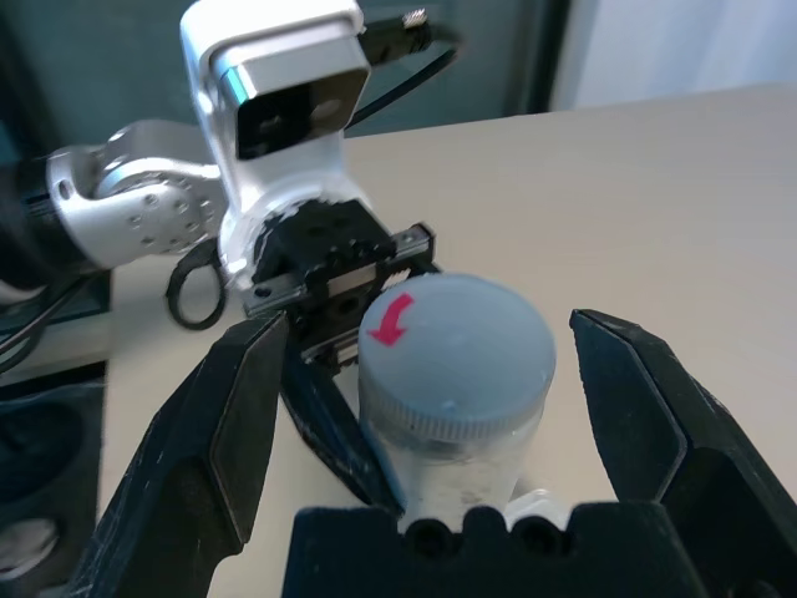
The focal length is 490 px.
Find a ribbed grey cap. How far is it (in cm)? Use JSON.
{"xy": [457, 354], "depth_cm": 13.7}
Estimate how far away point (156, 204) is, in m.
0.25
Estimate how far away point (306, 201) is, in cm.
20.7
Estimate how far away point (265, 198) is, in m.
0.20
